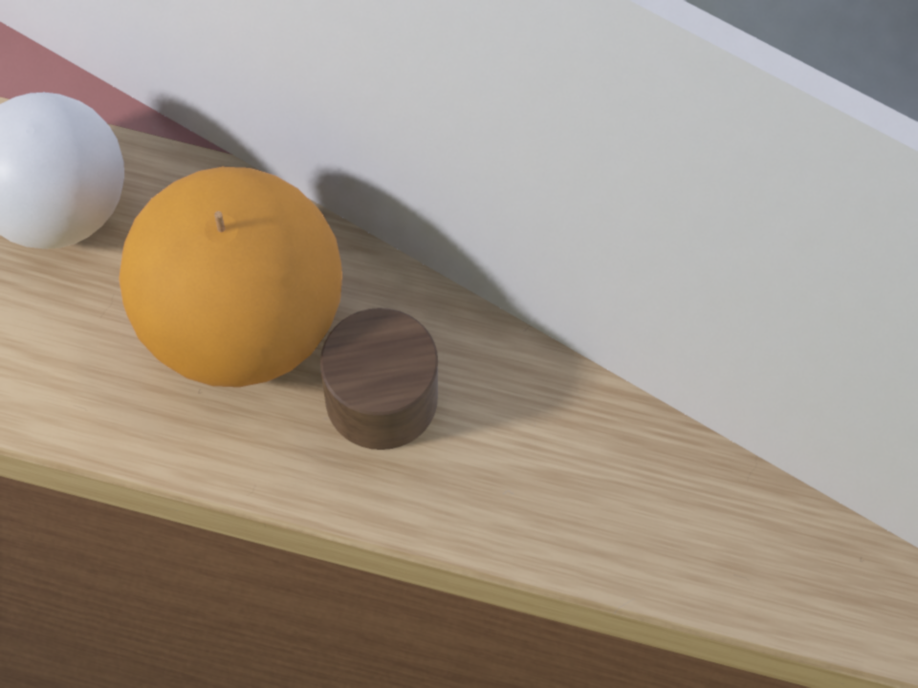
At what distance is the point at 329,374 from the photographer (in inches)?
25.42

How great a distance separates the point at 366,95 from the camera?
61.6cm

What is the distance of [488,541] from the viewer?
2.157 ft

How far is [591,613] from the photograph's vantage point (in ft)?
2.152

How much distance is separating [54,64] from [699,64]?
33.1 cm

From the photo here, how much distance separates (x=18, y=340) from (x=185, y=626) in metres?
0.873

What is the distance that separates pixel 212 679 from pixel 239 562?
0.100 metres

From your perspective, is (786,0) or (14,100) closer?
(14,100)

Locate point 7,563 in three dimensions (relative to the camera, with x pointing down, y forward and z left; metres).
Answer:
(0.181, 1.547, 0.372)

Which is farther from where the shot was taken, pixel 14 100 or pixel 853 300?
pixel 14 100

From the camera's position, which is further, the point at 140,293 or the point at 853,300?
the point at 140,293

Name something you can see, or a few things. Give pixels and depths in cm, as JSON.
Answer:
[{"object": "cylinder", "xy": [380, 378], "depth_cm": 64.5}]

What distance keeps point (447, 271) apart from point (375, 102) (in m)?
0.097

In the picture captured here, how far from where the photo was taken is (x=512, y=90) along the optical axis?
56.0cm

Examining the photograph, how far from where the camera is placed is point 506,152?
1.949ft

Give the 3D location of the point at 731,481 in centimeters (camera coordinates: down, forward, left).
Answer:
(4.9, 66.8, -9.7)

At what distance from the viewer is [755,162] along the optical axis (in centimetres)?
51.7

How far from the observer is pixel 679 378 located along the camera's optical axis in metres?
0.657
